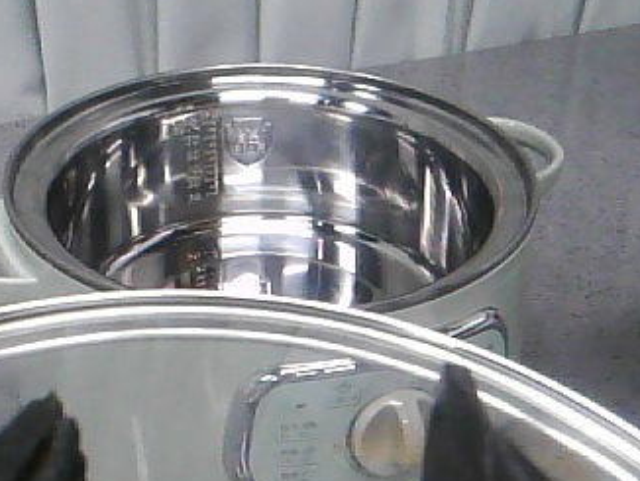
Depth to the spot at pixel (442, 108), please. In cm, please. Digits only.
50.0
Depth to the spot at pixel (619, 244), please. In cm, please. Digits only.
65.2
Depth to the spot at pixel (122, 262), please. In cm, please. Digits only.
50.2
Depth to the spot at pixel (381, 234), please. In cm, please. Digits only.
52.2
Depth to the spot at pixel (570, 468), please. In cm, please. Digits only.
17.6
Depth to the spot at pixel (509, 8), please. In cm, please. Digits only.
95.3
